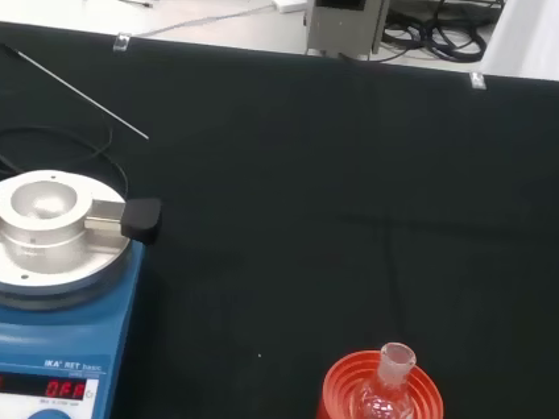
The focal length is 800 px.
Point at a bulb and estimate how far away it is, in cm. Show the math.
Location: (380, 402)
Endpoints: (355, 389), (409, 390)
Size in the image = √((409 − 355)² + (390 − 389)²) = 54 px
Physical size ≈ 4.1 cm
Distance from the camera = focal length × physical size / size in the image = 800 × 4.1 / 54 = 60.7 cm
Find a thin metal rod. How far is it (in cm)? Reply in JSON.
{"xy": [23, 55], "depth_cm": 105.7}
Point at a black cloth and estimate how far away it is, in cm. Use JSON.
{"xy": [356, 207], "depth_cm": 88.5}
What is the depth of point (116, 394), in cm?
66.1
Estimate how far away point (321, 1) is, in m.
2.38
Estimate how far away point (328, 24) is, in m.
2.42
